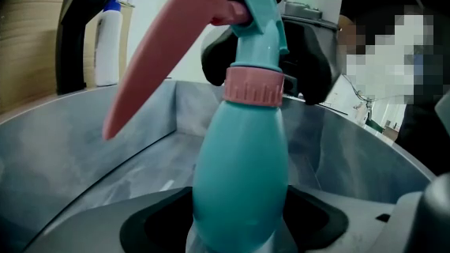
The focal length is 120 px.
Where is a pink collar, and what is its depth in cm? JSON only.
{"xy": [253, 85], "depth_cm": 5.5}
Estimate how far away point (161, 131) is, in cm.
24.6
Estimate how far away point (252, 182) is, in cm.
5.6
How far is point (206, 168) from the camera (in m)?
0.062
